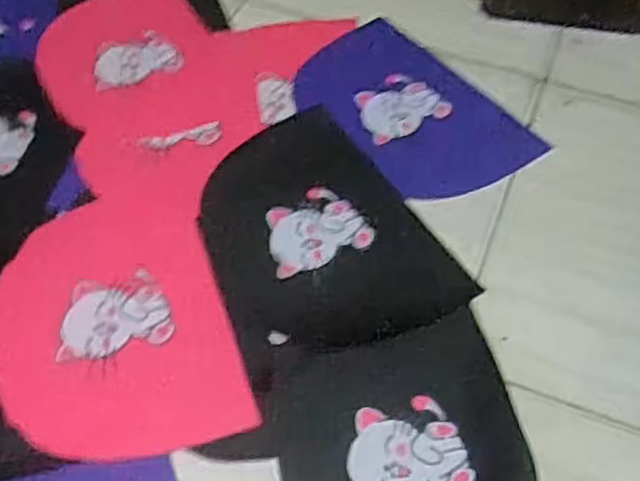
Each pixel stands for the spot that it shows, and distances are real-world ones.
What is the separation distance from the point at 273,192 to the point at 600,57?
1.480 ft

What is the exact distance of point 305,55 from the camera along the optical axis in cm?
88.3

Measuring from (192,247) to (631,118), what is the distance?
1.650 ft

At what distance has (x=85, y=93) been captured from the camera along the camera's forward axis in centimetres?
84.2

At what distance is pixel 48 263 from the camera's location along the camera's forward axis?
27.63 inches

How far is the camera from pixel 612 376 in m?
0.64

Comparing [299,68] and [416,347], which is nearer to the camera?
[416,347]

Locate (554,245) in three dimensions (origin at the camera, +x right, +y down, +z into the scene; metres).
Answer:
(0.233, 0.005, 0.707)

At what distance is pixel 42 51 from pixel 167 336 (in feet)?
1.43

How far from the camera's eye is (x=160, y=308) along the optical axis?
67.4cm

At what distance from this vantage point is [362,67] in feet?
2.84

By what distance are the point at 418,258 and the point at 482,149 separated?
0.17 meters

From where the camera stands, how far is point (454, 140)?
80.0cm

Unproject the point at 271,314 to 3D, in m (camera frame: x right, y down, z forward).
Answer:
(-0.045, 0.070, 0.672)

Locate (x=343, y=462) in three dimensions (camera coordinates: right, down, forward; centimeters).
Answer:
(1.9, 18.3, 59.2)

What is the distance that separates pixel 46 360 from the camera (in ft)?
2.11

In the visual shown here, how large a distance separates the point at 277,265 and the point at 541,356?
0.26 meters

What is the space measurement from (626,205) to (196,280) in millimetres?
435

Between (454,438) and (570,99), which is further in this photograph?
(570,99)

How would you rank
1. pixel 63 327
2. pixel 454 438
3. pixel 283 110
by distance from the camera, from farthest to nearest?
pixel 283 110 → pixel 63 327 → pixel 454 438

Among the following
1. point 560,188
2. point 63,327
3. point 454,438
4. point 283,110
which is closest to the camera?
point 454,438

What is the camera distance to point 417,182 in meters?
0.78

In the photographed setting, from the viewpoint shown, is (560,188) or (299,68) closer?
(560,188)
